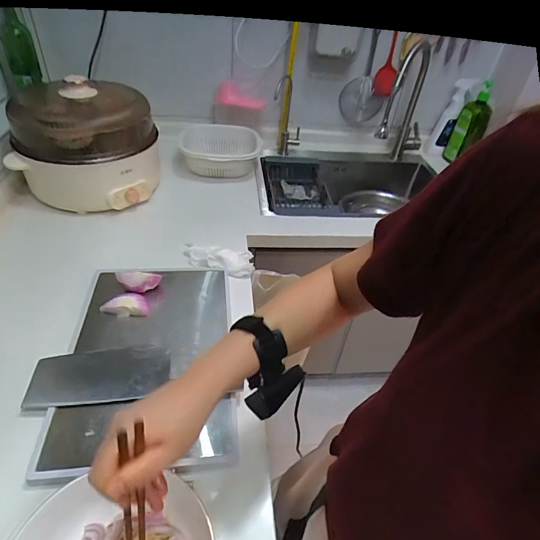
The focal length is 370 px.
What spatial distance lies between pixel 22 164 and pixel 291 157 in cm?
80.5

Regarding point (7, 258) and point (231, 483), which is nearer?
point (231, 483)

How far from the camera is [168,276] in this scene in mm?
776

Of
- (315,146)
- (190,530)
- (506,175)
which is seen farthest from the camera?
(315,146)

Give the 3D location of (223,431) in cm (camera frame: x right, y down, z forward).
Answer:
(-6.8, 23.4, 54.2)

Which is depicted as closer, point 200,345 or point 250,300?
point 200,345

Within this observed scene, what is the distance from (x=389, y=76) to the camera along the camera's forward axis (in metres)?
1.232

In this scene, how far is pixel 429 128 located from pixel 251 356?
1.287 m

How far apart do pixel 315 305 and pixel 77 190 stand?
80.6 centimetres

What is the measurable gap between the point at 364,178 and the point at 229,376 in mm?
1163

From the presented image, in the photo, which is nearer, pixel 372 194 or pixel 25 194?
pixel 25 194

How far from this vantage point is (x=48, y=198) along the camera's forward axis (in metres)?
0.997

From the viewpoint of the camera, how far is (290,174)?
51.13 inches

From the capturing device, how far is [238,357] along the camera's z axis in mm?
368

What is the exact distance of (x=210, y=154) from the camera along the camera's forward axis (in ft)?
3.607

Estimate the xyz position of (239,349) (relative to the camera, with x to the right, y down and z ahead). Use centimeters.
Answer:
(-3.0, 7.9, 37.3)

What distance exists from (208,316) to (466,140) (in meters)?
1.104

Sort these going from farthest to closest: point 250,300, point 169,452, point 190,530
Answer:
1. point 250,300
2. point 190,530
3. point 169,452

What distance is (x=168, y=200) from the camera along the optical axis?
1130 mm

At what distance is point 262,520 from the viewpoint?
497 mm

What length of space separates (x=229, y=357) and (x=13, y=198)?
3.131 feet

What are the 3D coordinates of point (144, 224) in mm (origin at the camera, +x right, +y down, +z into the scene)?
(-383, -139, 1141)

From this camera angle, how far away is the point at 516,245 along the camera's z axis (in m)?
0.285
